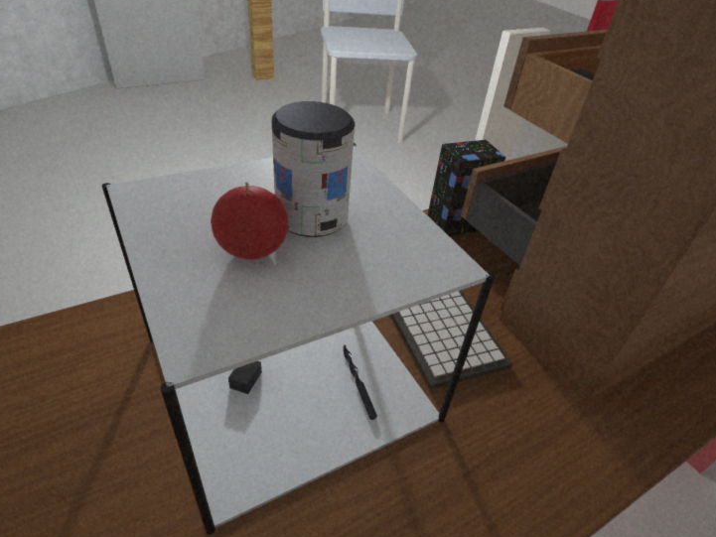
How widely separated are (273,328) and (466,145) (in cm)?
60.4

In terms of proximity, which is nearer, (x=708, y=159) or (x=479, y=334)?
(x=708, y=159)

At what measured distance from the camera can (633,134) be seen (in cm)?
49.8

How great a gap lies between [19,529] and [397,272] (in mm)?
455

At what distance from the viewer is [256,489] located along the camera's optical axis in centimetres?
53.1

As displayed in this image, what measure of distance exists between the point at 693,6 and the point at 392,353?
1.659ft

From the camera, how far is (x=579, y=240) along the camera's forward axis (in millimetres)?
592

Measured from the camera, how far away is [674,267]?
19.69 inches

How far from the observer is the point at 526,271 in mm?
685

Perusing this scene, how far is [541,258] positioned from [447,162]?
28.2 cm

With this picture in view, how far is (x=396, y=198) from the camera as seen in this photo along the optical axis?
1.806 feet

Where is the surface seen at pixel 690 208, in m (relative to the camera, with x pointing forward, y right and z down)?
(0.468, 0.326, -0.058)

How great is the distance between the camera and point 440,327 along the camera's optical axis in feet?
2.364

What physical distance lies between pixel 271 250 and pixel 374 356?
0.304 m

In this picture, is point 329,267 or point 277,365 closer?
point 329,267

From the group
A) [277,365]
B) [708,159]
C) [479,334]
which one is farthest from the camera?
[479,334]

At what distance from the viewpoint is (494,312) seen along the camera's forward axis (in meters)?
0.778

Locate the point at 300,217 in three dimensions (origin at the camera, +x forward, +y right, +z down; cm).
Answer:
(46.4, -5.5, -4.8)

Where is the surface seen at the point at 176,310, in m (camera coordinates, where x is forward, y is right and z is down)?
(0.396, -0.146, 0.034)

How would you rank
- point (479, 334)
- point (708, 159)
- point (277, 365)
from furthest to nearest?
point (479, 334) > point (277, 365) > point (708, 159)

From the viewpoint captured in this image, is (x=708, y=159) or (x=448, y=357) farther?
(x=448, y=357)

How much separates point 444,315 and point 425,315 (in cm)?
2.9

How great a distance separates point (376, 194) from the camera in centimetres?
55.3
